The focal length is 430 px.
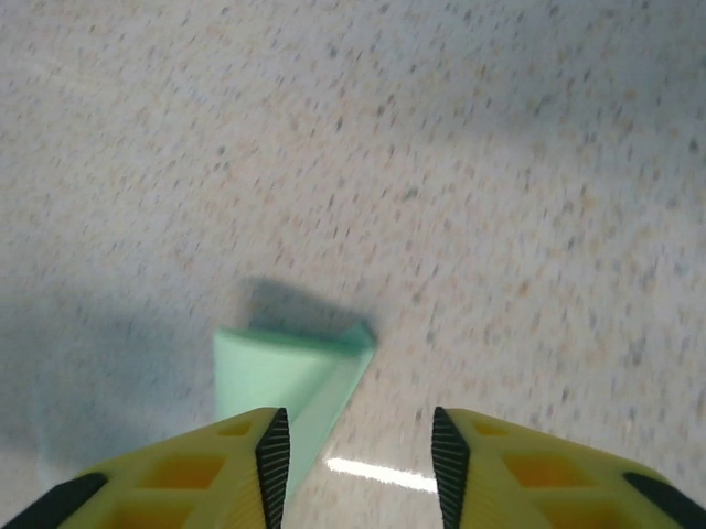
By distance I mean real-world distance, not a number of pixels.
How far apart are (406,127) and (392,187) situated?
0.084ft

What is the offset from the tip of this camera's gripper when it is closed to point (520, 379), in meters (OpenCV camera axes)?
(0.064, 0.009, 0.076)

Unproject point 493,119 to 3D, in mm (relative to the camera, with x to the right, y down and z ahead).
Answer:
(53, -57, 164)

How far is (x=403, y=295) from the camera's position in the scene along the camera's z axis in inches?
7.43

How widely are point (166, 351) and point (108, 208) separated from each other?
0.100m

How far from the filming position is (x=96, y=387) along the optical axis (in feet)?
0.991

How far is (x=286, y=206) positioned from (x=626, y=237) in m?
0.144

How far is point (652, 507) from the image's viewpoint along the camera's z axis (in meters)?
0.054

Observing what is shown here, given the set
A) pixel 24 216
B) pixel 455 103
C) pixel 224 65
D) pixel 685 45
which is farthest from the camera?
pixel 24 216

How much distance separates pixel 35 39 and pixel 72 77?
5.0cm

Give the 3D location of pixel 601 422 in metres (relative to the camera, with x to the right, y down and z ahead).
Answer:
(0.091, 0.056, 0.157)

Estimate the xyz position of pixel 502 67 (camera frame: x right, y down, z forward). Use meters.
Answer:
(0.056, -0.076, 0.161)

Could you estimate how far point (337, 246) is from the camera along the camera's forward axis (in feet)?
0.660

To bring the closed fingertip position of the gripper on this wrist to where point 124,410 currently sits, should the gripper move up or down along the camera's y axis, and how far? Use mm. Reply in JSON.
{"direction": "down", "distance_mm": 61}

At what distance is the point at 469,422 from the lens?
80mm

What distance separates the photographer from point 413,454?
0.194m

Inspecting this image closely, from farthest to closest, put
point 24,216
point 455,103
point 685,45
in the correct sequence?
1. point 24,216
2. point 455,103
3. point 685,45

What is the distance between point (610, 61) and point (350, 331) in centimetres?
14.6

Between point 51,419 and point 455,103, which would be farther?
point 51,419

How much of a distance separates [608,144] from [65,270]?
33.8 centimetres

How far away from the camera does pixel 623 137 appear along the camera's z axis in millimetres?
146

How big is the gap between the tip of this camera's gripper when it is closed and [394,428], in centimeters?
11.2

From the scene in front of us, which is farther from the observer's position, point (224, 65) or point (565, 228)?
point (224, 65)

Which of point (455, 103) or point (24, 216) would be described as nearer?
point (455, 103)

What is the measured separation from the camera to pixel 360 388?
20.3cm

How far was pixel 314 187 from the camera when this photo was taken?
20.4cm

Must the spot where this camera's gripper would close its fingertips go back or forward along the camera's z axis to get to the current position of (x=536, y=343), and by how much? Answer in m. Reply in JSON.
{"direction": "forward", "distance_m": 0.072}
